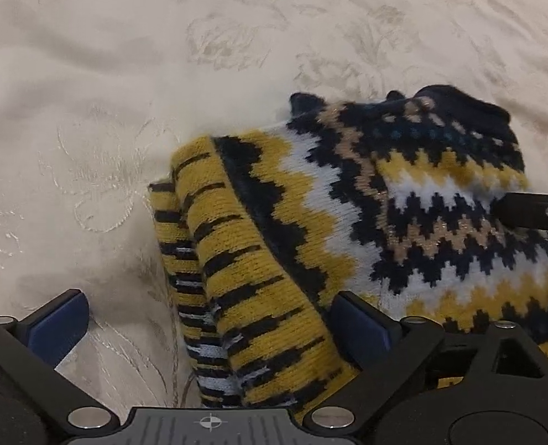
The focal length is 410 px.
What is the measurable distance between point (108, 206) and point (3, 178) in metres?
0.046

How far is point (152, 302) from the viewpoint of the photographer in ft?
0.478

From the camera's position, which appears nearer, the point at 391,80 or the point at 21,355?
the point at 21,355

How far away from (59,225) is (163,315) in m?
0.052

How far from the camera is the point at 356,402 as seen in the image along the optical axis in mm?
68

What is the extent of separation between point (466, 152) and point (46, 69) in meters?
0.221

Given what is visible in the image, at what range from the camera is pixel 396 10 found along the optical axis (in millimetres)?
269

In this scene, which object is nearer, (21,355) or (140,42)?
(21,355)

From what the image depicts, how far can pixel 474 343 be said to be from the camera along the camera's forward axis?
88mm

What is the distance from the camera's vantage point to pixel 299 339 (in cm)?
13.6

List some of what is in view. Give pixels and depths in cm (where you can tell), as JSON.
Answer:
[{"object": "small knitted sweater", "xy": [370, 231]}, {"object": "cream bedspread", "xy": [48, 53], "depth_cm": 16.0}]

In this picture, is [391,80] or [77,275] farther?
[391,80]

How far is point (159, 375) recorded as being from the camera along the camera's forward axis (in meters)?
0.139

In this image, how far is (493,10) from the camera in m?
0.347

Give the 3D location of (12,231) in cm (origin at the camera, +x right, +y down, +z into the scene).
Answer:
(-9.8, 0.4, 13.3)

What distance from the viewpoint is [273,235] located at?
16.1cm

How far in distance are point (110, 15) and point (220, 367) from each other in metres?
0.173

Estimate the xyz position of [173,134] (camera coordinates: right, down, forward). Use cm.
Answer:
(-4.2, -3.8, 17.0)
